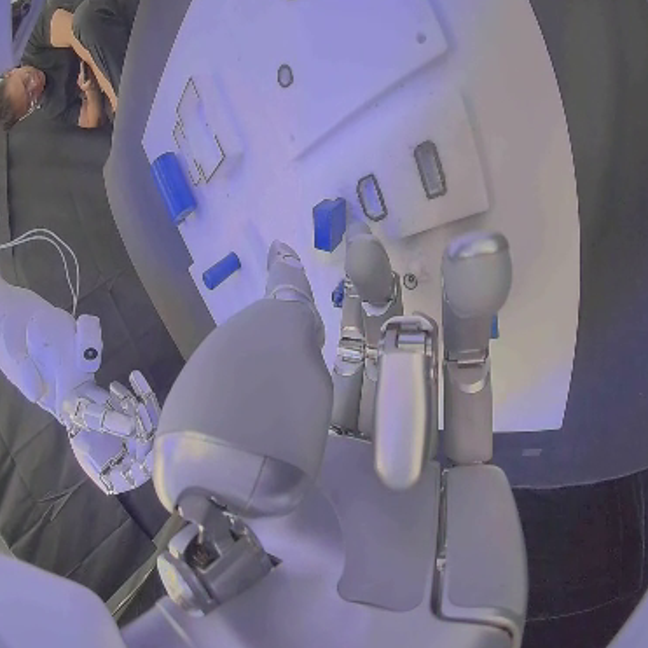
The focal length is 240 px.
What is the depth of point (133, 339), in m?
0.864
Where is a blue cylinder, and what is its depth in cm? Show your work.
Location: (170, 173)
Edge pixels: (161, 156), (187, 216)
Span in the image = sqrt((187 - 161)^2 + (216 - 156)^2) = 65 px
Real span ≈ 6.5 cm
Depth = focal length * real span / span in the image = 240 * 6.5 / 65 = 24.0 cm
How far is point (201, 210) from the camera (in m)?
0.254
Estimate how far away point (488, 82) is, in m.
0.079
